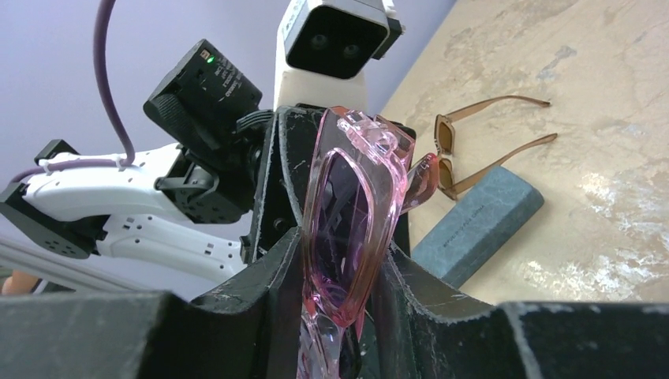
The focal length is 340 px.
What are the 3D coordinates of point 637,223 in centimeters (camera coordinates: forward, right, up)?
(30.4, 26.7, -2.7)

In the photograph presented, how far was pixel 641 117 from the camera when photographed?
348 mm

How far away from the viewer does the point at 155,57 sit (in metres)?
0.627

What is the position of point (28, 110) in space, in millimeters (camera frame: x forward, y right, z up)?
(574, -530, 141)

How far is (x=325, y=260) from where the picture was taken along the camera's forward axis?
4.83 inches

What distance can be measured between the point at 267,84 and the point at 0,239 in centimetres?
53.1

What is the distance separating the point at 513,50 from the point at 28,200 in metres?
0.678

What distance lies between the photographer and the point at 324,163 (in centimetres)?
12.5

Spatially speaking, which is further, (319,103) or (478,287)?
(478,287)

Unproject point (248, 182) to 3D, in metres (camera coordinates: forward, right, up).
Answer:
(0.284, -0.077, 0.010)

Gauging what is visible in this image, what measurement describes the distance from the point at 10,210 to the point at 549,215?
0.566m

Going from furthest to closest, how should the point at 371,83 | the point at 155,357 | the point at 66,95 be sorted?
the point at 371,83
the point at 66,95
the point at 155,357

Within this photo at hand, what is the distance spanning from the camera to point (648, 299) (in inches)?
10.77

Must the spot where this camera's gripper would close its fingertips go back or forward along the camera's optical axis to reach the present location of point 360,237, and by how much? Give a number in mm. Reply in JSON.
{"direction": "back", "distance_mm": 34}

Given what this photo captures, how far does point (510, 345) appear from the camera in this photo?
0.103 ft

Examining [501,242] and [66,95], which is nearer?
[501,242]

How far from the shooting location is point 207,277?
45.9cm

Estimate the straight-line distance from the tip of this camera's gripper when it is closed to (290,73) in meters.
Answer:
0.098

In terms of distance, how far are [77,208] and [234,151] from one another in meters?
0.231

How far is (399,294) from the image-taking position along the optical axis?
81 mm

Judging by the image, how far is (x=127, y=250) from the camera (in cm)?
43.0

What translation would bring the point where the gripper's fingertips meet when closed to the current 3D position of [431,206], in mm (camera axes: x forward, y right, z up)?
(359, 136, 8)

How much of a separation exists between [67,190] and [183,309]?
1.313ft

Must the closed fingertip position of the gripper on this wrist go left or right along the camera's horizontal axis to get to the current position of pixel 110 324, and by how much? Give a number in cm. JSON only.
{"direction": "left", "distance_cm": 2.0}

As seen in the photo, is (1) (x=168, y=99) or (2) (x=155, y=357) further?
(1) (x=168, y=99)

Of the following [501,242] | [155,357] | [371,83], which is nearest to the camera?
[155,357]

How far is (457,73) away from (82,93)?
0.675 meters
